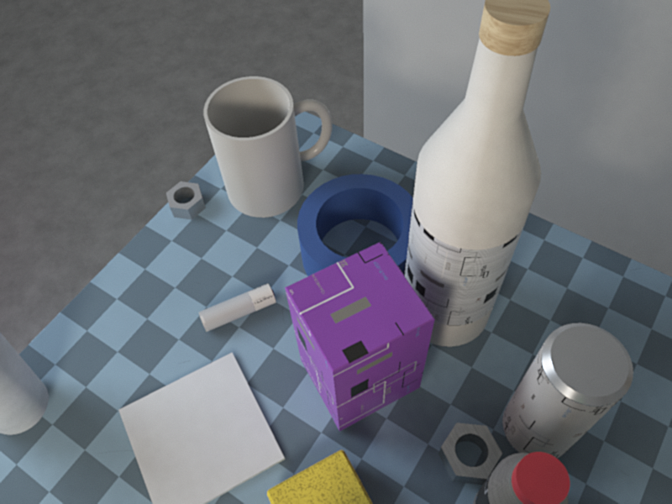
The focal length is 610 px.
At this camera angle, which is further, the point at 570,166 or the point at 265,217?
the point at 570,166

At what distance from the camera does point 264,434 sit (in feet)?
1.572

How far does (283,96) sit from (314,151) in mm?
73

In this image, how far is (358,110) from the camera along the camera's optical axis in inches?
75.98

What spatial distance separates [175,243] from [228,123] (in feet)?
0.409

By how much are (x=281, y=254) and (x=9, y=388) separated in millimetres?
247

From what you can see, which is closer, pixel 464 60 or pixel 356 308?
pixel 356 308

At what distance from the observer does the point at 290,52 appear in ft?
6.863

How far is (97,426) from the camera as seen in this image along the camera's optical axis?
49.2 centimetres

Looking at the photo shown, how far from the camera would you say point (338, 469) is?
0.438 m

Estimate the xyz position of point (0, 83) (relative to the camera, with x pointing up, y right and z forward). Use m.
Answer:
(0.568, -1.131, 2.064)

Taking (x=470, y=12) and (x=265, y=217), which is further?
(x=470, y=12)

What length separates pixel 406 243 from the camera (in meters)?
0.518

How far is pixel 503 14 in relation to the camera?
0.924ft

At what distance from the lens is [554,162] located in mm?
812

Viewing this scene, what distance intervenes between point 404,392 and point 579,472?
0.141 meters

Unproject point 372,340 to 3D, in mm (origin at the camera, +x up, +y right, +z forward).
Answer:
(-56, 23, 387)
